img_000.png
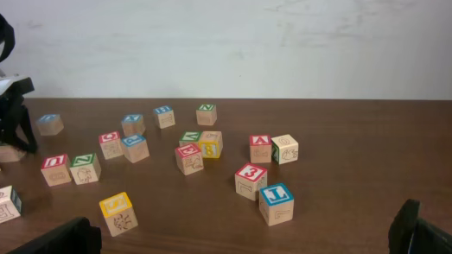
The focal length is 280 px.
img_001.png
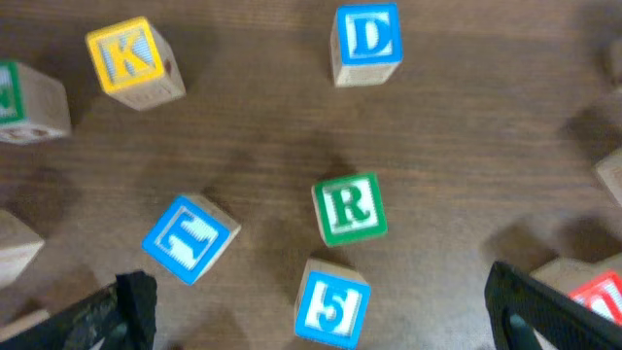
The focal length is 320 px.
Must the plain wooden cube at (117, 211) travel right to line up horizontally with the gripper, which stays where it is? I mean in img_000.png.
Yes.
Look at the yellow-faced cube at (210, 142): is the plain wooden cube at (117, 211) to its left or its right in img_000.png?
left
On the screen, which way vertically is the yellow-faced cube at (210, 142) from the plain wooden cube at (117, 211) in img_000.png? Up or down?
up
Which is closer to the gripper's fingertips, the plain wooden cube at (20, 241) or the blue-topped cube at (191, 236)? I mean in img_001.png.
blue-topped cube
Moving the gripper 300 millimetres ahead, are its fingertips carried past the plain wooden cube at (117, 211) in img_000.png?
Yes.
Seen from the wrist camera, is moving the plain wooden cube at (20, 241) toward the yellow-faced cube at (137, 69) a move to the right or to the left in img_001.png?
right
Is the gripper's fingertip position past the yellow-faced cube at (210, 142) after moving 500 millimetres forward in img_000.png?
Yes.
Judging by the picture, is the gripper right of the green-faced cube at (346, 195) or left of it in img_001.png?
left
